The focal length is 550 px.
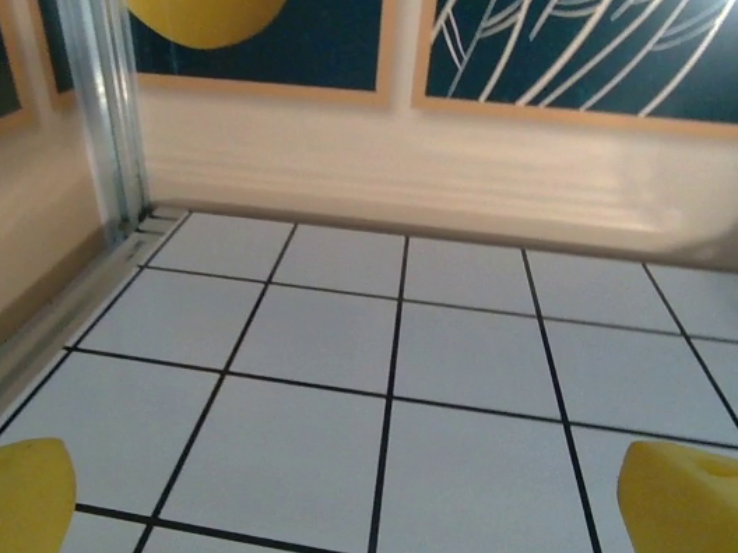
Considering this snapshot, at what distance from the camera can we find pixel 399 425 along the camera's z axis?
1.005 feet

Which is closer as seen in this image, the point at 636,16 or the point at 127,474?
the point at 127,474

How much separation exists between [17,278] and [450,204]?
36.6 centimetres

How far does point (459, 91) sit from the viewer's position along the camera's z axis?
46.2cm

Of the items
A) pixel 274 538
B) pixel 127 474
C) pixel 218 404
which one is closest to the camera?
pixel 274 538

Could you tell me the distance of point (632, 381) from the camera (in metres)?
0.351

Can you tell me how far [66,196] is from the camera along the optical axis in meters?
0.459

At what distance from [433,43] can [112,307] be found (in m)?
0.319

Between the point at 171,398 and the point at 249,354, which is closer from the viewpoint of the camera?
the point at 171,398

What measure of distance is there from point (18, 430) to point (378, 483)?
0.189 m

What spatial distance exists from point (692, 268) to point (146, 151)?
500mm

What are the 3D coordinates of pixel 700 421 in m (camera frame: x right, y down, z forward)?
(0.190, 0.083, 0.327)

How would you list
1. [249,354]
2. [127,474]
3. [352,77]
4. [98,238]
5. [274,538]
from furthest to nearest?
[98,238] > [352,77] > [249,354] > [127,474] > [274,538]

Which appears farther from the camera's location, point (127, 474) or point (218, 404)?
point (218, 404)

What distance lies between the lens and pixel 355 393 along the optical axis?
1.065 feet

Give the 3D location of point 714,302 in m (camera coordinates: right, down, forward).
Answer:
(0.265, 0.020, 0.436)

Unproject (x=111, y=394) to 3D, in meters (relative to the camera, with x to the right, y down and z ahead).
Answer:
(-0.147, 0.067, 0.306)

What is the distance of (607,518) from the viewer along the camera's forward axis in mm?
268

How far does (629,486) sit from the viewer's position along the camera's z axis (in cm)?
9.5

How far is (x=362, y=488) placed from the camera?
27.0 cm

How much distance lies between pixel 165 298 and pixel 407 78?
263mm

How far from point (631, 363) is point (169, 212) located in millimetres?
411

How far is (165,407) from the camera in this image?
0.993ft
